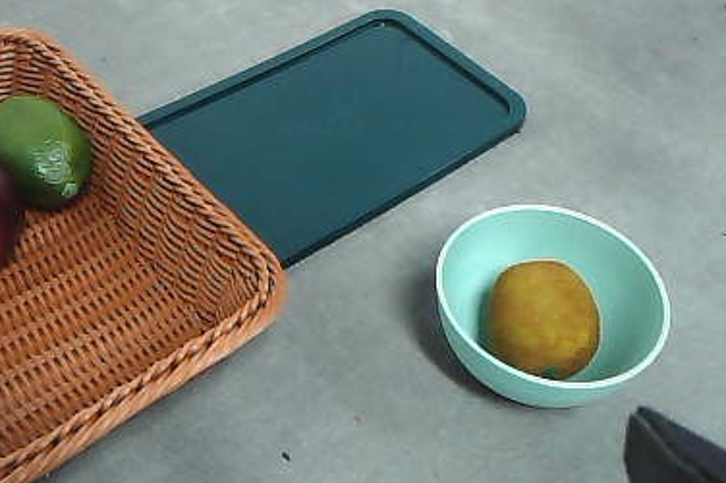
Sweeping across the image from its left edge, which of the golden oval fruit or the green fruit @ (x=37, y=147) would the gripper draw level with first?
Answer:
the green fruit
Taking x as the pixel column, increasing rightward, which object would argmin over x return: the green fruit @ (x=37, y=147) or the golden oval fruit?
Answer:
the green fruit
